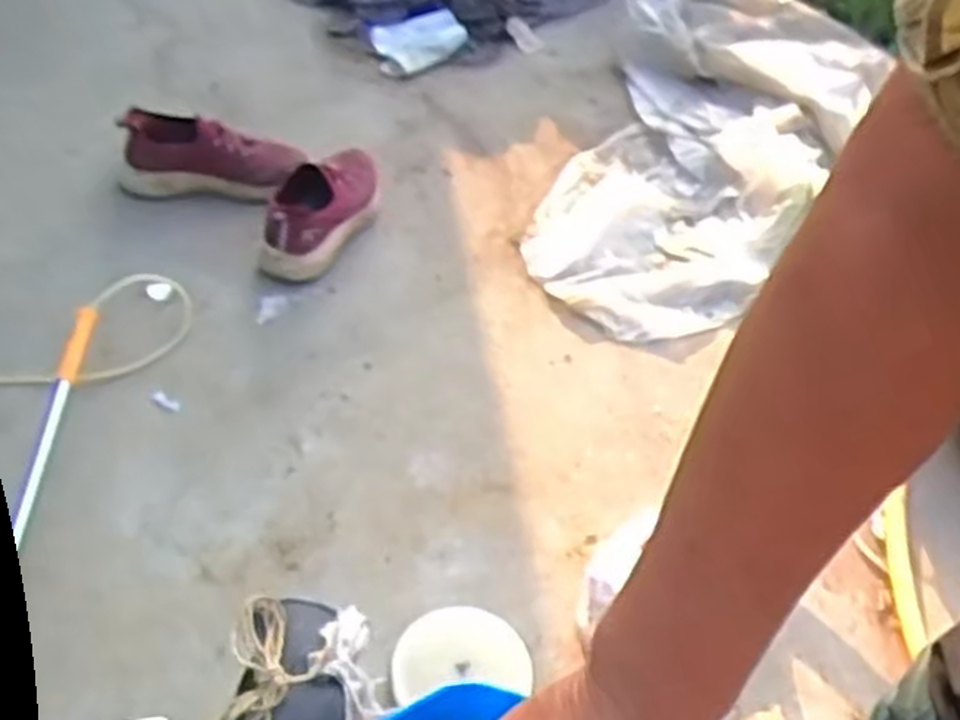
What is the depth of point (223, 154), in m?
1.416
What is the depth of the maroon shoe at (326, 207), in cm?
141.3
